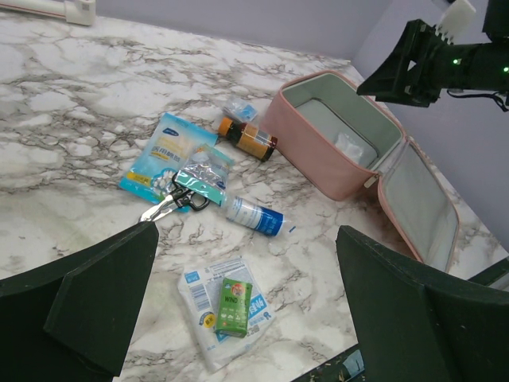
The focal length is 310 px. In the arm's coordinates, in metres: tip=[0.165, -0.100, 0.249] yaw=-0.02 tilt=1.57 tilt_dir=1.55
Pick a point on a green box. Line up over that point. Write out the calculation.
Green box: pixel (235, 292)
Spot straight below the gripper: (161, 351)
Error right in the image ≈ 0.067 m
Error up in the image ≈ 0.060 m
Image right, in the arm's axes = (cos(yaw), sin(yaw)) = (cos(-0.02), sin(-0.02)) = (1.000, -0.020)
Image up, in the arm's axes = (-sin(yaw), cos(yaw)) = (0.020, 1.000)
Move = error right × image right + error up × image up = 0.067 × (1.000, -0.020) + 0.060 × (0.020, 1.000) = (0.068, 0.059) m
Goal = tip + move = (0.165, -0.100) + (0.068, 0.059) = (0.233, -0.041) m
Length of the move = √(0.068² + 0.059²) = 0.090 m
Already lined up (within 0.02 m)? 0.090 ≥ 0.02, so no
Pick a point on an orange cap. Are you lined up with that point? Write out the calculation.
Orange cap: pixel (227, 122)
Spot straight below the gripper: (161, 351)
Error right in the image ≈ 0.034 m
Error up in the image ≈ 0.342 m
Image right, in the arm's axes = (cos(yaw), sin(yaw)) = (cos(-0.02), sin(-0.02)) = (1.000, -0.020)
Image up, in the arm's axes = (-sin(yaw), cos(yaw)) = (0.020, 1.000)
Move = error right × image right + error up × image up = 0.034 × (1.000, -0.020) + 0.342 × (0.020, 1.000) = (0.041, 0.341) m
Goal = tip + move = (0.165, -0.100) + (0.041, 0.341) = (0.206, 0.241) m
Length of the move = √(0.041² + 0.341²) = 0.343 m
Lined up (within 0.02 m)? 0.343 ≥ 0.02, so no
